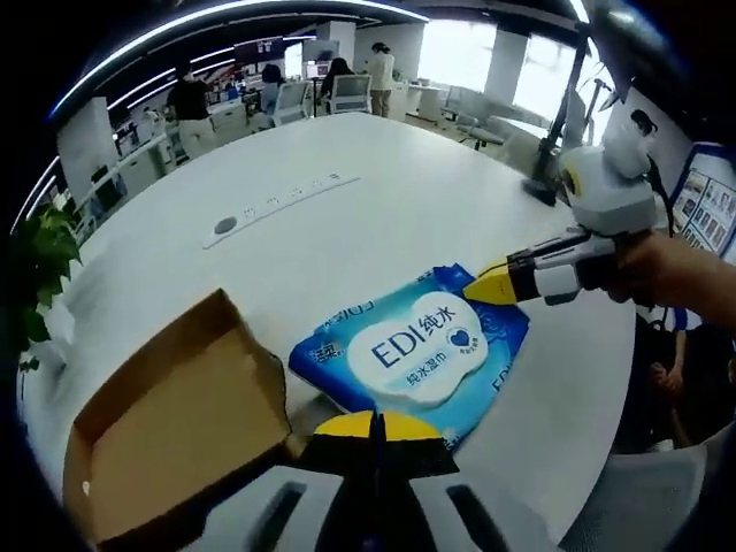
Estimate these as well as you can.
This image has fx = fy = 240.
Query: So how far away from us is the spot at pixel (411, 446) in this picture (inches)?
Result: 2.9 in
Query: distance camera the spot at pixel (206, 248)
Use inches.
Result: 11.1 in
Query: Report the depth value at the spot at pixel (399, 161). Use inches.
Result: 18.3 in
